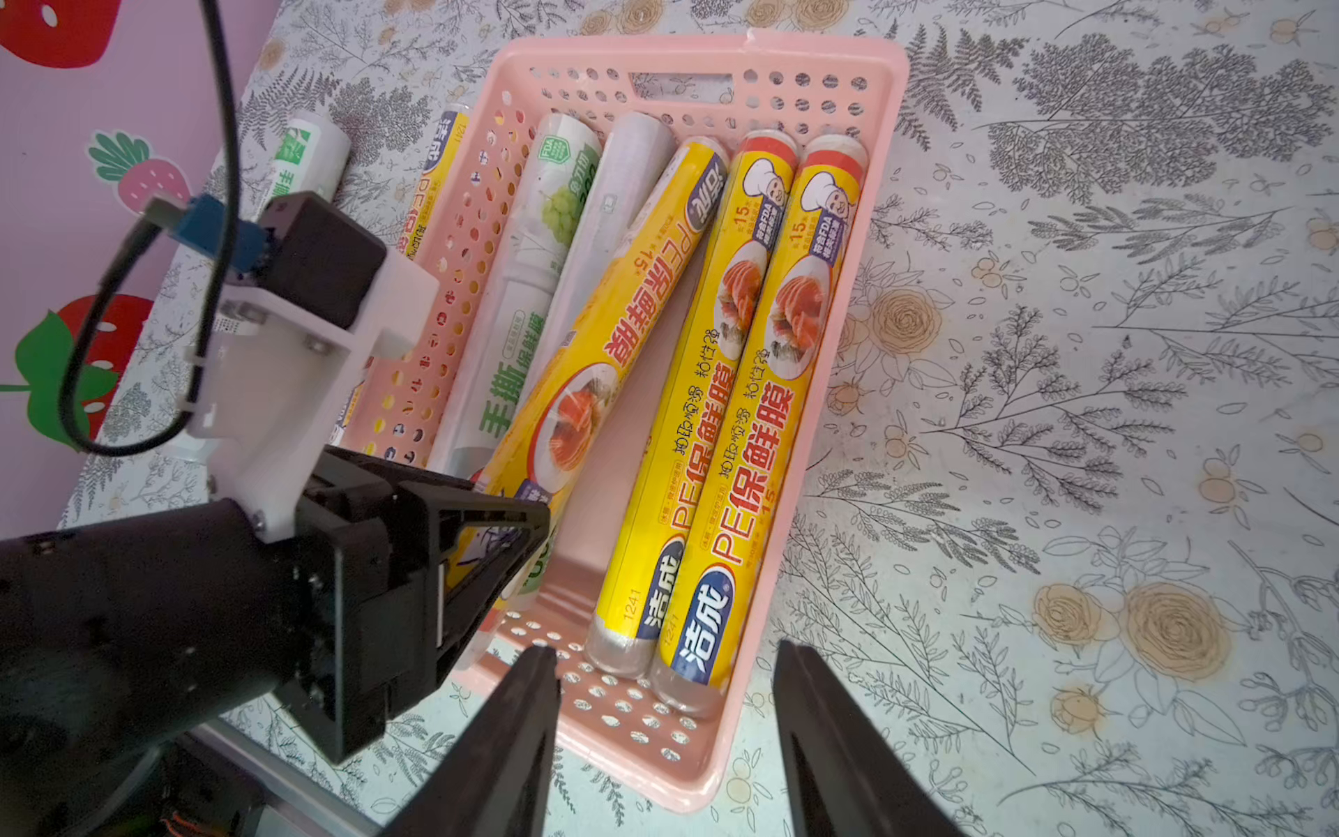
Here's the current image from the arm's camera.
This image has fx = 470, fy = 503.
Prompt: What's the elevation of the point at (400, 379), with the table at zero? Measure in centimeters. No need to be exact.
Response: 6 cm.

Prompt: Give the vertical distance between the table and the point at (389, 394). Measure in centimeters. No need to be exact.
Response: 6 cm.

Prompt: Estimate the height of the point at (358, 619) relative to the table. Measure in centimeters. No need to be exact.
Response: 18 cm.

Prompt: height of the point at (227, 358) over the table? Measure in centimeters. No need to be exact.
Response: 20 cm.

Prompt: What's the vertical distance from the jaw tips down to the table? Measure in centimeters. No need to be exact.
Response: 19 cm.

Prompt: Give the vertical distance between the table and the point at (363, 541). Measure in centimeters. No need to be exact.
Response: 18 cm.

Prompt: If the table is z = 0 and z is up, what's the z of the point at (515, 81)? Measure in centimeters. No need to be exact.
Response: 7 cm.

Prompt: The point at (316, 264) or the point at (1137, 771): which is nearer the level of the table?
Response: The point at (1137, 771).

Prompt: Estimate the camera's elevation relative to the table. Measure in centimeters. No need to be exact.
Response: 29 cm.

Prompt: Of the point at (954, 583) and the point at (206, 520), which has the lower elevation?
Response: The point at (954, 583).

